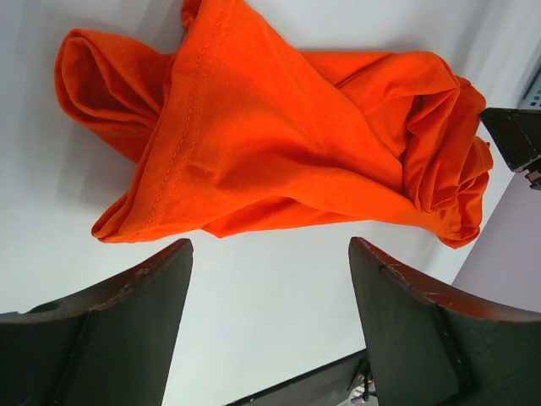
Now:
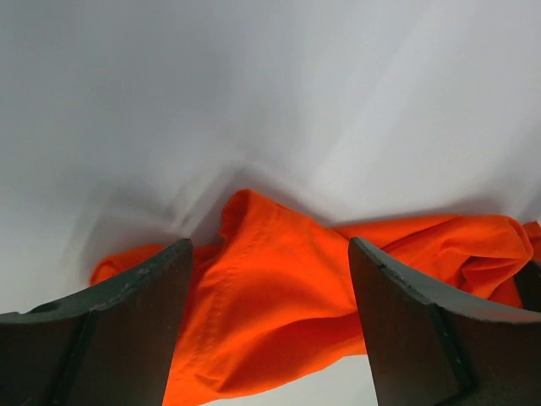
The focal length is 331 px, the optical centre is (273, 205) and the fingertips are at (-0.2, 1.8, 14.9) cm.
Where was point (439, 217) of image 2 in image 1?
[378, 53]
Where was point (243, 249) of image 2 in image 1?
[211, 29]
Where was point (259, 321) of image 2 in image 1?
[240, 120]
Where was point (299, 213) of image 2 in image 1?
[257, 13]
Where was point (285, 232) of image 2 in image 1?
[246, 19]
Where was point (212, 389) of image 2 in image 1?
[210, 183]
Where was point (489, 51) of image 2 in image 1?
out of view
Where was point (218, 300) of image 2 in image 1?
[195, 85]
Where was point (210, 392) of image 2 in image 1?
[207, 187]
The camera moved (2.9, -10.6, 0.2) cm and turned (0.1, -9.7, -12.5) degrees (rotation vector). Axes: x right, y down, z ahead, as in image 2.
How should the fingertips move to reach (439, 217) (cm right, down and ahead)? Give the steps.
Same point in image 1: (378, 53)
Lens distortion: small
Without the rotation = (378, 53) rotated by (-0.1, 9.7, 12.5) degrees = (477, 76)
Shift in y = 76 - 217 = -141 px
Pixels from centre = 76 - 205 = -129 px
Depth = (focal length * move down - pixels from centre * move ahead) / shift = (331 * (-10.6) - (-129) * 0.2) / (-141) = (-3508.6 - (-25.8)) / (-141) = -3482.8 / (-141) = 24.7 cm
Right of the camera = (x - centre x) * depth / focal length = (439 - 273) * 24.7 / 331 = 12.4 cm
Down from the camera = (y - centre y) * depth / focal length = (217 - 205) * 24.7 / 331 = 0.9 cm
From the fingertips = (right, down, depth) - fingertips = (12.4, 0.9, 24.7) - (-0.2, 1.8, 14.9) = (12.6, -0.9, 9.8) cm
Would the fingertips close on that exact spot? no
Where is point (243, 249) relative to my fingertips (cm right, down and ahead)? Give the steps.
Same point in image 1: (211, 29)
Lens distortion: small
Without the rotation = (211, 29) rotated by (-0.1, 9.7, 12.5) degrees = (306, 28)
Shift in y = 28 - 249 = -221 px
Pixels from centre = 28 - 205 = -177 px
Depth = (focal length * move down - pixels from centre * move ahead) / shift = (331 * (-10.6) - (-177) * 0.2) / (-221) = (-3508.6 - (-35.4)) / (-221) = -3473.2 / (-221) = 15.7 cm
Right of the camera = (x - centre x) * depth / focal length = (243 - 273) * 15.7 / 331 = -1.4 cm
Down from the camera = (y - centre y) * depth / focal length = (249 - 205) * 15.7 / 331 = 2.1 cm
From the fingertips = (right, down, depth) - fingertips = (-1.4, 2.1, 15.7) - (-0.2, 1.8, 14.9) = (-1.2, 0.3, 0.8) cm
Would the fingertips close on that exact spot? yes
